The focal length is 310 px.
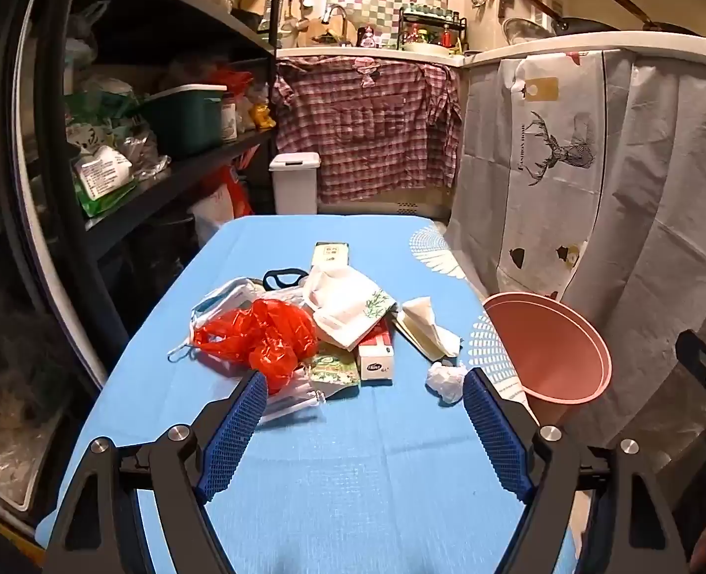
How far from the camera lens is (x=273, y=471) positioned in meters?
0.211

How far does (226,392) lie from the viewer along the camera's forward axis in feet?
0.902

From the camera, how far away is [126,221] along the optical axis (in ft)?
1.046

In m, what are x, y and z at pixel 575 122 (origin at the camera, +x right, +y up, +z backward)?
(0.459, 0.348, -0.441)

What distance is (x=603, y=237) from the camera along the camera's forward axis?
1.289ft

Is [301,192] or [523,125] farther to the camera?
[301,192]

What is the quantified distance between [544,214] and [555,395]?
1.365 feet

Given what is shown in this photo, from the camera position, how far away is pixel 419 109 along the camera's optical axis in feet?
3.780

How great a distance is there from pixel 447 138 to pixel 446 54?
0.469 m

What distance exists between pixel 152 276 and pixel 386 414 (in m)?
0.574

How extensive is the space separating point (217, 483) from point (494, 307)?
51.1cm

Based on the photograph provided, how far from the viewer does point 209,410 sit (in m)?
0.083

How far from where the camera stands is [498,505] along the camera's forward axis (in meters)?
0.179

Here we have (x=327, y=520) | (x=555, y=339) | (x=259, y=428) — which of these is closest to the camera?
(x=327, y=520)

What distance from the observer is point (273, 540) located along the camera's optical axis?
0.527 ft

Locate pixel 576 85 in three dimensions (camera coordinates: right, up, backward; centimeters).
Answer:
(45.5, 42.1, -39.6)

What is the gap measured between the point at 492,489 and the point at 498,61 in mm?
1144

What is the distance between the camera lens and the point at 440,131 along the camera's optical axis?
121.4 centimetres

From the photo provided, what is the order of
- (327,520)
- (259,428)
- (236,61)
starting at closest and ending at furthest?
(327,520), (259,428), (236,61)

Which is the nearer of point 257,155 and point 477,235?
point 477,235

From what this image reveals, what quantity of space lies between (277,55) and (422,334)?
1.292 m

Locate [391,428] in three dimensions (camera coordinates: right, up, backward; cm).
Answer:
(3.4, -12.7, -25.2)

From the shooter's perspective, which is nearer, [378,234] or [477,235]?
[378,234]
